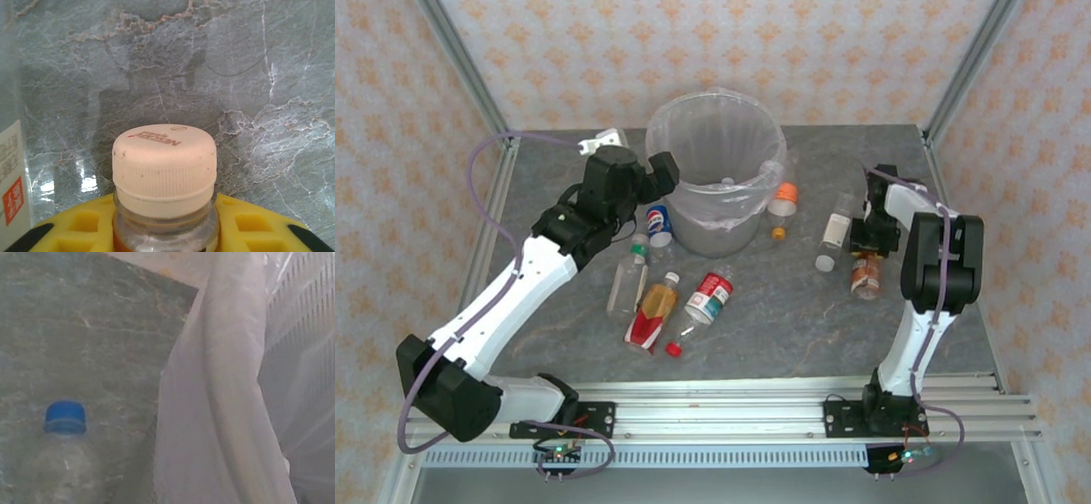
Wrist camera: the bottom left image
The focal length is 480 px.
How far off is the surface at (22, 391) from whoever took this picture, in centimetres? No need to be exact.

approximately 42cm

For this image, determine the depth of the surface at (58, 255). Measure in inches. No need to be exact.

approximately 20in

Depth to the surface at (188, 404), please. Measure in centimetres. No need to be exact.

approximately 16cm

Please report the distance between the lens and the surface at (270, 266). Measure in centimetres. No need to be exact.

approximately 17cm

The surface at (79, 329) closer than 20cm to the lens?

no

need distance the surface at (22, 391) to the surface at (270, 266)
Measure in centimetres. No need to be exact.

approximately 31cm

